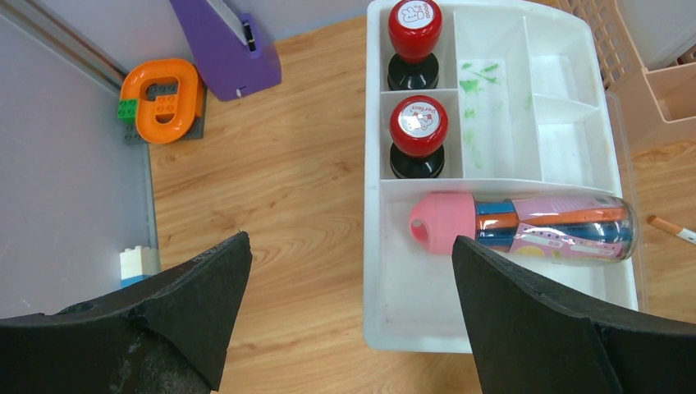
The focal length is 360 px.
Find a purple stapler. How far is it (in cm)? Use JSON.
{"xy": [233, 48], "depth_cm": 47.0}
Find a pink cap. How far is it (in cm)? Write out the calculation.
Position in the image: (443, 215)
Endpoints: (409, 223), (474, 223)
Apparent size = 474 - 409 = 65 px
Real size ≈ 4.3 cm
Depth = focal length × real size / apparent size = 360 × 4.3 / 65 = 23.8 cm
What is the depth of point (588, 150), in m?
0.26
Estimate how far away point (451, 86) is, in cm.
25.8
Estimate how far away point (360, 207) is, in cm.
48.7
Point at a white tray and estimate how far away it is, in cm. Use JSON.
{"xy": [533, 147], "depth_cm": 25.3}
